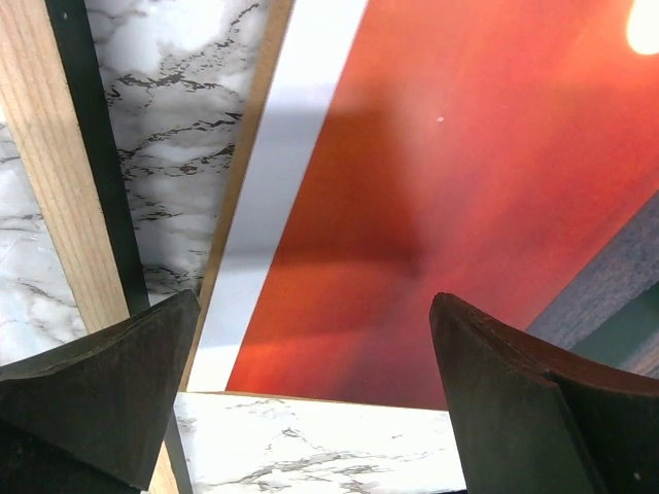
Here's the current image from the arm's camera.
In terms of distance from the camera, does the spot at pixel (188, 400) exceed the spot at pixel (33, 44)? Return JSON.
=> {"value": true}
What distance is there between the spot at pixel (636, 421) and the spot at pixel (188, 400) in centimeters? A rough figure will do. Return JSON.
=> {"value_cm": 19}
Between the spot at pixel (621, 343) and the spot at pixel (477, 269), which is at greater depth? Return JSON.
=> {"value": "spot at pixel (621, 343)"}
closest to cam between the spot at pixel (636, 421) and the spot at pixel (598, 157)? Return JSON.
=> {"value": "spot at pixel (636, 421)"}
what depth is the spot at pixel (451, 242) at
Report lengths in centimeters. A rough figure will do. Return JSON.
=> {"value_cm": 15}
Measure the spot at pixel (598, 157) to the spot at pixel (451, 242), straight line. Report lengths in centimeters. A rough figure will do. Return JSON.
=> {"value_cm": 6}
